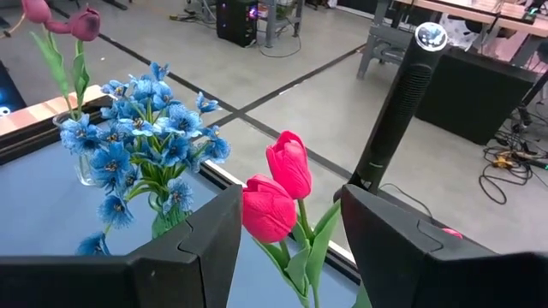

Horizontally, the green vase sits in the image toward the left.
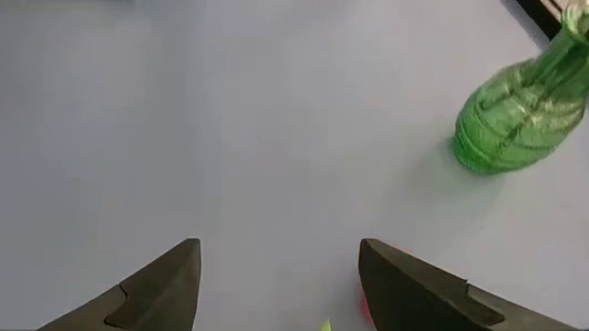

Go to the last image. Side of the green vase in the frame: right.
